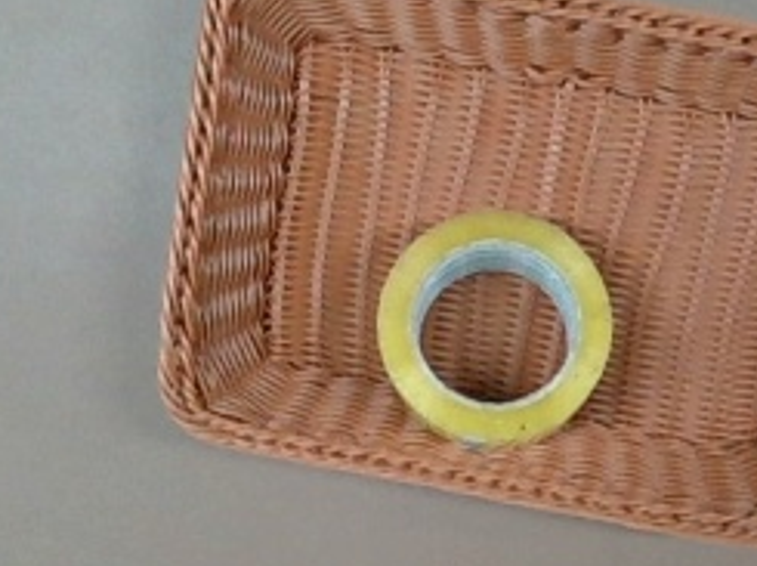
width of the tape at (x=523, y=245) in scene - 103 mm
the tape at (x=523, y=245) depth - 535 mm
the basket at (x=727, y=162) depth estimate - 567 mm
